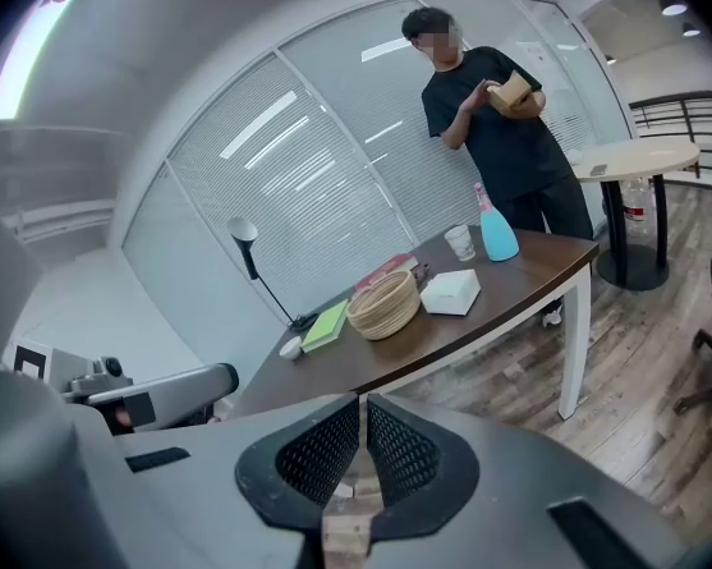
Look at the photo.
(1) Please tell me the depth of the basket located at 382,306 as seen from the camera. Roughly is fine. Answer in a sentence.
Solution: Relative to the camera, the basket located at 382,306 sits at a depth of 401mm.
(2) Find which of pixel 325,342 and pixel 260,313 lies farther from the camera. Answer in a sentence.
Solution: In terms of distance to the camera, between pixel 325,342 and pixel 260,313 the larger belongs to pixel 260,313.
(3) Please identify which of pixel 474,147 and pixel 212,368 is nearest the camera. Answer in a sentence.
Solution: Pixel 474,147 and pixel 212,368 differ in depth, and the closer of them is pixel 212,368.
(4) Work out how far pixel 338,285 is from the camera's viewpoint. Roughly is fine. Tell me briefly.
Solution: The camera is separated from pixel 338,285 by 1175mm.
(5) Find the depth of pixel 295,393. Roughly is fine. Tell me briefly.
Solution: From the viewpoint of this photo, pixel 295,393 is 441mm away.
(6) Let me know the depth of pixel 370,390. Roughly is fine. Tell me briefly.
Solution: The camera sees pixel 370,390 at a depth of 333mm.
